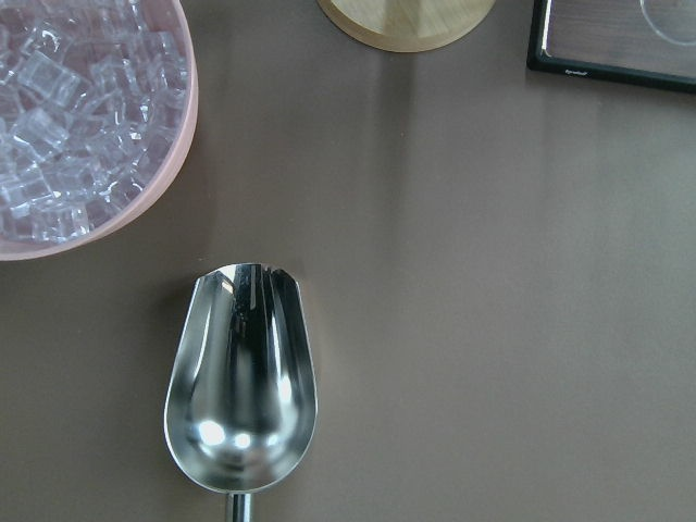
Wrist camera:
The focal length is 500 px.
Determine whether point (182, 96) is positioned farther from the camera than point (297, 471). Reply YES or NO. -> NO.
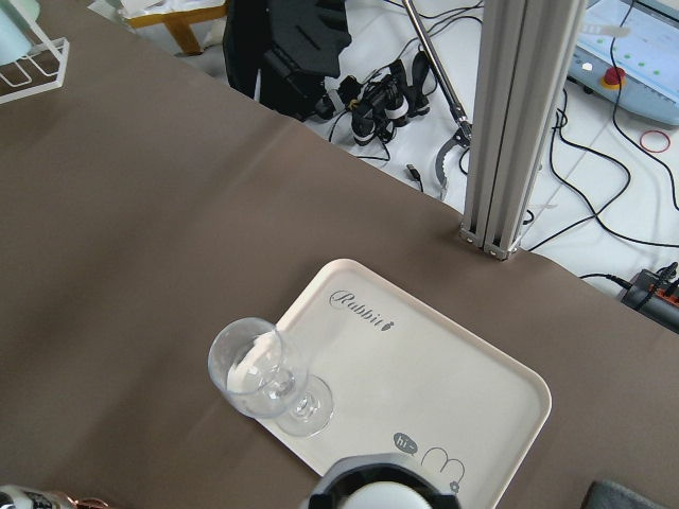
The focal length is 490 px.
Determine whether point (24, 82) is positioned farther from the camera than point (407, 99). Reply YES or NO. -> YES.
